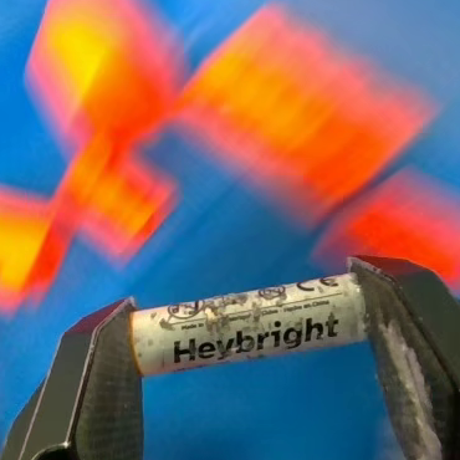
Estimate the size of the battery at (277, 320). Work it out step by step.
Real size ≈ 4.5 cm
Endpoints: (133, 346), (364, 305)
Size in the image = √((364 − 133)² + (346 − 305)²) = 235 px
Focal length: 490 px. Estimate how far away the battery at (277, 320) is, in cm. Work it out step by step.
Depth = focal length × real size ÷ size in the image = 490 × 4.5 ÷ 235 = 9.4 cm
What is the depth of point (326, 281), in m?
0.10
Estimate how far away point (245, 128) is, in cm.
15.7
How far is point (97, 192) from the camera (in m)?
0.16
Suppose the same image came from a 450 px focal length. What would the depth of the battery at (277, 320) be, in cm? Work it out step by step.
Depth = focal length × real size ÷ size in the image = 450 × 4.5 ÷ 235 = 8.6 cm
